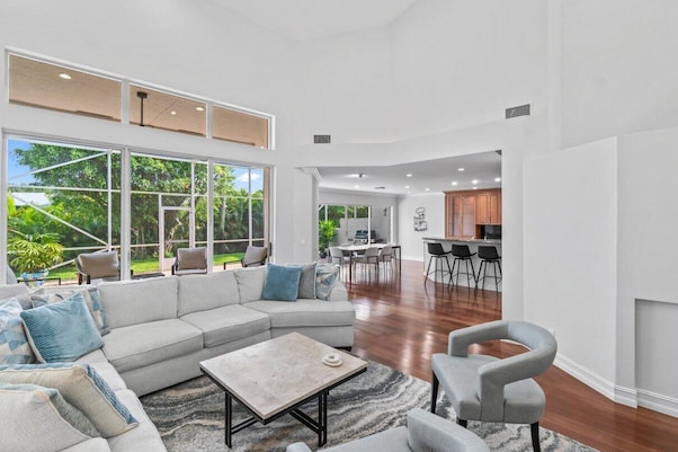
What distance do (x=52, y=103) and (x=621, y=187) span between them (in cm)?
597

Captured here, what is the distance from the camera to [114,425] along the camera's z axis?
1525 mm

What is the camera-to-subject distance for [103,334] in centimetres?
281

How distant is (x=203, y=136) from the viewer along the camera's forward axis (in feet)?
17.0

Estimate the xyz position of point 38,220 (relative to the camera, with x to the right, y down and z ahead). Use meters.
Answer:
(-3.60, -0.07, 3.89)

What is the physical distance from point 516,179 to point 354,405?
332cm

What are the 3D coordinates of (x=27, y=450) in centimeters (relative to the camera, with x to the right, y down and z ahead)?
(-117, 84, 123)

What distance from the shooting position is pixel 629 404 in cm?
258

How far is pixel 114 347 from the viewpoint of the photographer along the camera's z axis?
2588 millimetres

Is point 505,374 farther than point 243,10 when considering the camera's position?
No

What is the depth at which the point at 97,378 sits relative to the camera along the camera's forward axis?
5.03ft

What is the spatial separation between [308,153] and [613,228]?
4670 millimetres

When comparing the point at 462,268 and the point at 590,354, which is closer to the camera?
the point at 590,354

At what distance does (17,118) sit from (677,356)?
6614mm

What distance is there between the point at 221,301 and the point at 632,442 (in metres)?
3.73

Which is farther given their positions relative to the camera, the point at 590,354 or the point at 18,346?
the point at 590,354

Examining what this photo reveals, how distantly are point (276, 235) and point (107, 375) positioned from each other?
3.95m

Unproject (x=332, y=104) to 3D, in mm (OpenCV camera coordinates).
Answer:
(-120, -2374, 6245)

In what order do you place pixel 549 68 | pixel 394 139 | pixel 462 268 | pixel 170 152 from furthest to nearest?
pixel 462 268, pixel 394 139, pixel 170 152, pixel 549 68

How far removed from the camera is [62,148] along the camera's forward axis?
13.2 ft

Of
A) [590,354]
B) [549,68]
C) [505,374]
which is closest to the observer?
[505,374]

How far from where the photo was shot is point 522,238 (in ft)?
13.2

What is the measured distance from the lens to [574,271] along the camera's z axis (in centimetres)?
311
